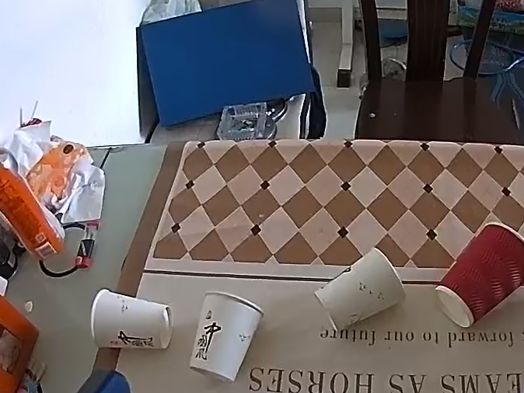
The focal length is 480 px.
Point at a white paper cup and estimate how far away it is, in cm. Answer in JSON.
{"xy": [228, 324], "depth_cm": 52.9}
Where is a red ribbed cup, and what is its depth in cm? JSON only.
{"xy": [496, 261], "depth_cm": 54.3}
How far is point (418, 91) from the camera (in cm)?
143.4
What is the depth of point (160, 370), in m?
0.562
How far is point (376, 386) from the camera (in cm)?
53.9
